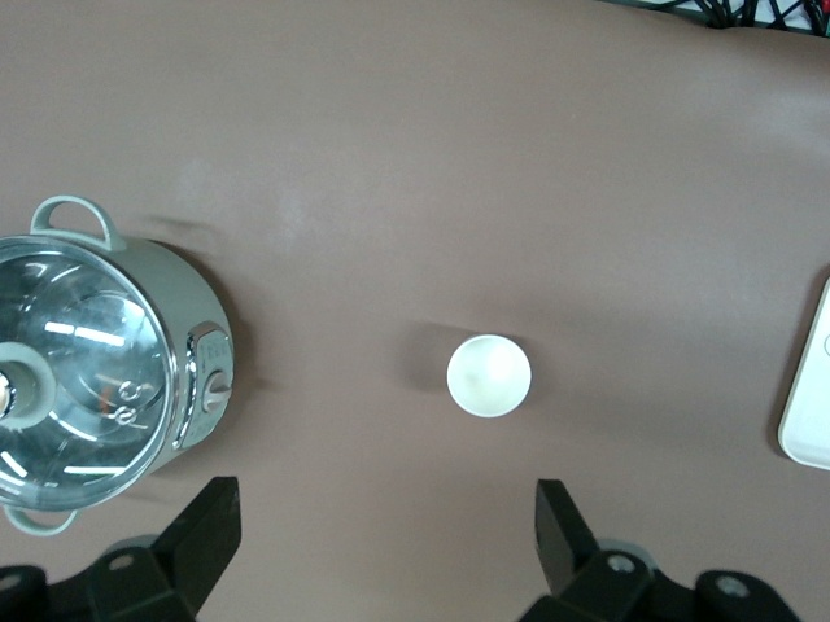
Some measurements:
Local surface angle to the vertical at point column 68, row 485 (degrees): 38°
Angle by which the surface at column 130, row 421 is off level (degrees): 22°
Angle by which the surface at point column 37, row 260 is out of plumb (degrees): 21°
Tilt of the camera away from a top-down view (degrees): 6°
